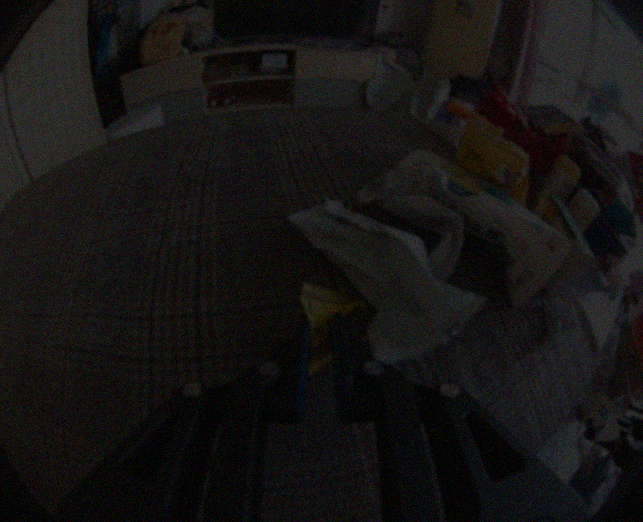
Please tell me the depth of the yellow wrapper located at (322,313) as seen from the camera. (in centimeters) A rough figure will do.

12 cm

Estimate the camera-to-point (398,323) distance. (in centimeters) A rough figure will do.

12 cm

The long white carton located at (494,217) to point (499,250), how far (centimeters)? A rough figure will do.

3 cm

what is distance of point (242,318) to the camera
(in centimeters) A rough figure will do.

14 cm

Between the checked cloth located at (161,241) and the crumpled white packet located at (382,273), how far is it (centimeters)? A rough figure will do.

16 cm

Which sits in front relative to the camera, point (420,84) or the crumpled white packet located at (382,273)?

The crumpled white packet located at (382,273)

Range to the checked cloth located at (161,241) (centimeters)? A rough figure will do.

17 cm

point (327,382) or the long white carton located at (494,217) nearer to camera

Point (327,382)

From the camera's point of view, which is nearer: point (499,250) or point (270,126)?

Point (499,250)

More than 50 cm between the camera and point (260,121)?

Nope

